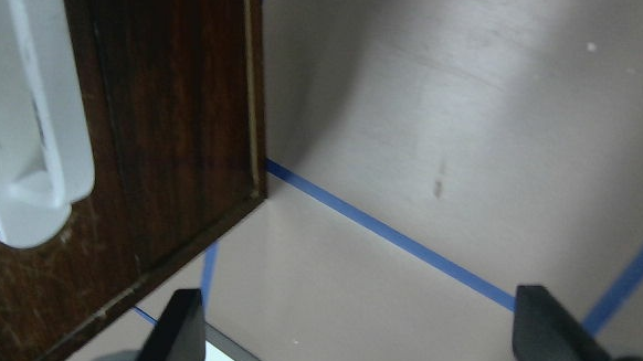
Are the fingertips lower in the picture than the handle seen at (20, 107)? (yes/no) yes
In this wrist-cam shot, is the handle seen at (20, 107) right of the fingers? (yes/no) no
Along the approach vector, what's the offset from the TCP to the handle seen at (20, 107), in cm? 2.2 centimeters
